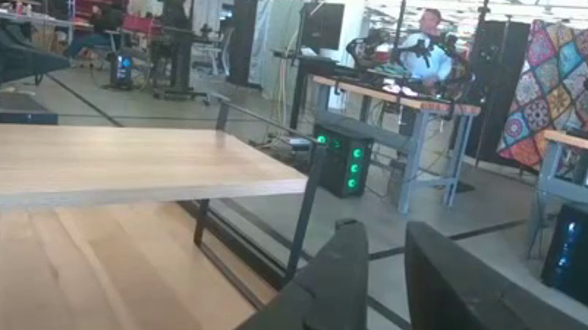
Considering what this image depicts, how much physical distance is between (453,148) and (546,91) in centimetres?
81.5

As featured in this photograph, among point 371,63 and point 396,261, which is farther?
point 371,63

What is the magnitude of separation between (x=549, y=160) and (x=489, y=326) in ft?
10.419

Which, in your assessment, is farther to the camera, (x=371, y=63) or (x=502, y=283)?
(x=371, y=63)

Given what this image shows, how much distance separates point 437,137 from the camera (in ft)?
12.287

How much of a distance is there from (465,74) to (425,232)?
3742mm

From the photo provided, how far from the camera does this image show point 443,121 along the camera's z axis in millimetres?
3647

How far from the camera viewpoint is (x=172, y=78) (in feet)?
15.671

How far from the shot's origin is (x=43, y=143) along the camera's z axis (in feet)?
1.401

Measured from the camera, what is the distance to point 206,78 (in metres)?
4.827

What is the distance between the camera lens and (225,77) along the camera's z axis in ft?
15.677

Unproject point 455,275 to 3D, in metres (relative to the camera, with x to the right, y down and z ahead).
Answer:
(0.027, 0.019, 0.078)

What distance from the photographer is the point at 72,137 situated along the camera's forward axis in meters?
0.463

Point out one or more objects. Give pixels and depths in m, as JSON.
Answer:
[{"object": "shelf", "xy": [62, 163], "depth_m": 0.384}]

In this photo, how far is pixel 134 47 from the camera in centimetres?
474.6

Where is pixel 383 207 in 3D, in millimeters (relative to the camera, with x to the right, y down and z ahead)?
(678, 319, 3537)

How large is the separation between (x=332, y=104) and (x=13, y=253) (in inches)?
138.56
